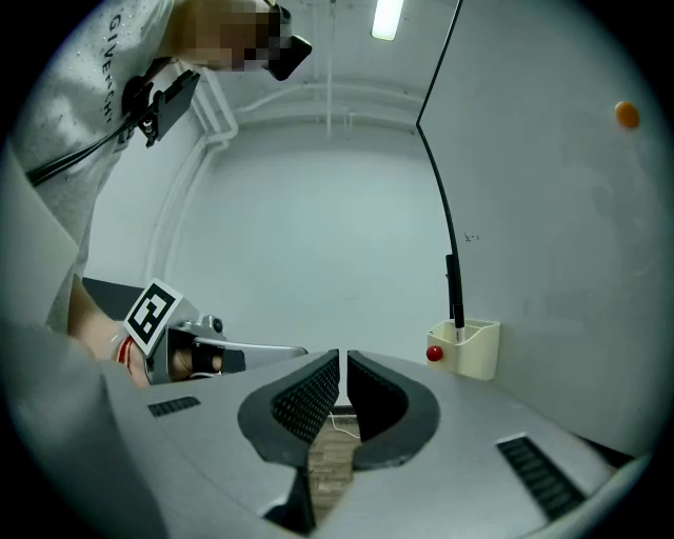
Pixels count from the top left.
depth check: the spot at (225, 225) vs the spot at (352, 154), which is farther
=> spot at (352, 154)
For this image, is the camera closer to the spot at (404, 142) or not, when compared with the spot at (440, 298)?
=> nope
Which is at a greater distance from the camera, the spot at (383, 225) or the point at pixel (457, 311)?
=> spot at (383, 225)
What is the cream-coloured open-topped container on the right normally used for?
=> It is used for holding small items.
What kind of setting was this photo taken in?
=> It was taken indoors, in a room with plain pale walls and exposed pipes.
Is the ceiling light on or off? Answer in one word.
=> On
